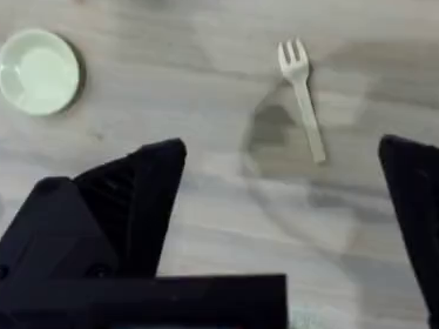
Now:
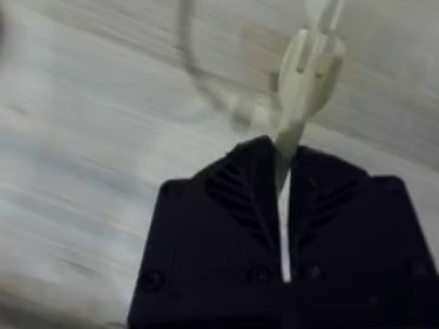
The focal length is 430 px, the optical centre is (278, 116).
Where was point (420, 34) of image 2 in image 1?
[364, 8]
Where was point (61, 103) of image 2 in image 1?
[130, 123]
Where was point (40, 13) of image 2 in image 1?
[113, 59]
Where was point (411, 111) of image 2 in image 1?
[376, 63]
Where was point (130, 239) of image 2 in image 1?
[192, 231]
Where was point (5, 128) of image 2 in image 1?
[90, 154]
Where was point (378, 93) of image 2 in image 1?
[349, 56]
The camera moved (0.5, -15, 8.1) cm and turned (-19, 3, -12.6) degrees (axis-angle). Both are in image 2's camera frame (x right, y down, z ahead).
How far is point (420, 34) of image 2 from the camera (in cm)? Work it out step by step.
Same point in image 1: (364, 8)
Lens distortion: small
Corrected for the turn = (364, 8) rotated by (19, -3, 12.6) degrees = (393, -137)
Shift in y = -137 − 34 = -171 px
Pixels from centre = -137 − 116 = -253 px
Depth = (focal length × move down − pixels from centre × move ahead) / shift = (430 × (-15) − (-253) × 8.1) / (-171) = (-6450 − (-2049.3)) / (-171) = -4400.7 / (-171) = 25.7 cm
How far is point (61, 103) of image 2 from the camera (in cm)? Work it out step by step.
Same point in image 1: (130, 123)
Lens distortion: small
Corrected for the turn = (130, 123) rotated by (19, -3, 12.6) degrees = (112, -64)
Shift in y = -64 − 103 = -167 px
Pixels from centre = -64 − 116 = -180 px
Depth = (focal length × move down − pixels from centre × move ahead) / shift = (430 × (-15) − (-180) × 8.1) / (-167) = (-6450 − (-1458)) / (-167) = -4992 / (-167) = 29.9 cm
